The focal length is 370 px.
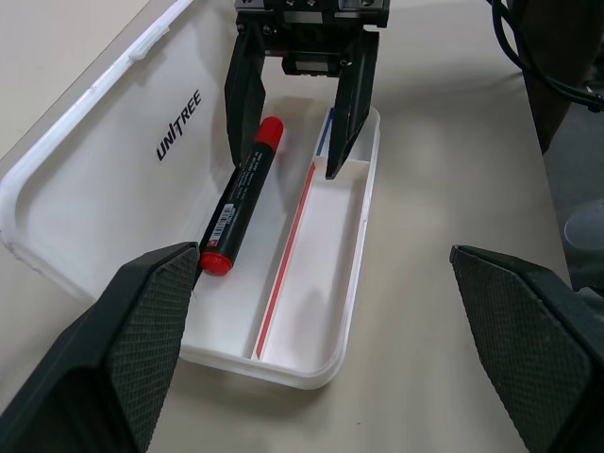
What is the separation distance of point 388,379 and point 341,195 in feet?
0.349

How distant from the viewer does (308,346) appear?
6.72 inches

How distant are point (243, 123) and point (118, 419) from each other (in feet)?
0.563

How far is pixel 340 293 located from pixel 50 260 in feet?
0.400

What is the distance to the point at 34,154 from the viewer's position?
0.115 meters

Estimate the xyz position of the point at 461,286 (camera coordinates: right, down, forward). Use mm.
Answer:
(42, 16, 98)

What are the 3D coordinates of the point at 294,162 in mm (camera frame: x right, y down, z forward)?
(-4, -42, 243)

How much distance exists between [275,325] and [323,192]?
0.086 m

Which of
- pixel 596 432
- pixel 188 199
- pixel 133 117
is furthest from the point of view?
pixel 188 199

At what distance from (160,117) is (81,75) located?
0.233m

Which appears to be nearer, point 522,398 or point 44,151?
point 522,398

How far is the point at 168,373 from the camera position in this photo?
0.258 feet

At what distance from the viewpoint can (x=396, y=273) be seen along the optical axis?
7.54 inches

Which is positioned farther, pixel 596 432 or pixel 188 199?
pixel 188 199

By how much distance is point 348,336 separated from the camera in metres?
0.174

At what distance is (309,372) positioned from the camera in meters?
0.156

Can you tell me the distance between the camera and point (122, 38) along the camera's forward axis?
0.373 metres

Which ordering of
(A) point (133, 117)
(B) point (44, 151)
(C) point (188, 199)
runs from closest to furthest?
(B) point (44, 151) → (A) point (133, 117) → (C) point (188, 199)

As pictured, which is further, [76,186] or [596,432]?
[76,186]

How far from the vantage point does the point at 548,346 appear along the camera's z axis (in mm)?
64

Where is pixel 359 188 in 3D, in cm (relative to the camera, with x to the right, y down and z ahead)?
(3.5, -2.4, 22.4)

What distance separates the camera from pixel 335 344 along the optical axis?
0.169 m

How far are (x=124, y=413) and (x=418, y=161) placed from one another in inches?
8.48
